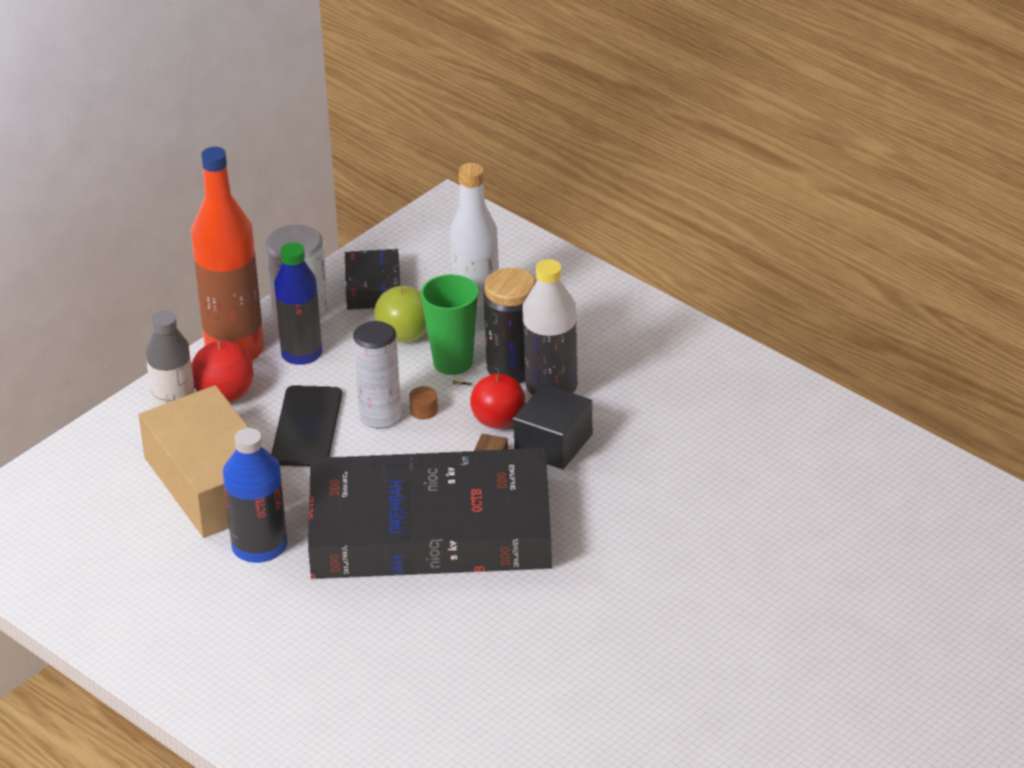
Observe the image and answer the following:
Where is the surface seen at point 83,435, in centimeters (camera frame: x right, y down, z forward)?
(-52.9, 6.4, 394.3)

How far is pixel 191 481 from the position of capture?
12.337 feet

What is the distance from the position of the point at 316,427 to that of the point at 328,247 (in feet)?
2.386

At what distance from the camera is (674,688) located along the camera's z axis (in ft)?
11.724

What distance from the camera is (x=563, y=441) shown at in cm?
383.8

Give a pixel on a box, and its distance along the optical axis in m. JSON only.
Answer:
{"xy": [429, 513], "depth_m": 3.738}

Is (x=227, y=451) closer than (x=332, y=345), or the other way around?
(x=227, y=451)

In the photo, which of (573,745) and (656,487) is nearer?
(573,745)

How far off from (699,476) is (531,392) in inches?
9.76

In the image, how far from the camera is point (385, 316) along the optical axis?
158.57 inches

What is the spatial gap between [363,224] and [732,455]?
1575 millimetres

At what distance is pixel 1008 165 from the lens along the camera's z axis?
5.399 m

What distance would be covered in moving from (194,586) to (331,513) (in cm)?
18.1

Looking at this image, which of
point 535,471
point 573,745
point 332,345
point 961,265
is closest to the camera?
point 573,745

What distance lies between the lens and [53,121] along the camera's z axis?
4070 mm

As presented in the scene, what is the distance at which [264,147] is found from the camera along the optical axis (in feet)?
14.460

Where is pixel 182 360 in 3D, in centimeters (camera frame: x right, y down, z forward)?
(-40.2, -2.9, 389.4)

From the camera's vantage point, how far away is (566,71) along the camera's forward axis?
5.657m
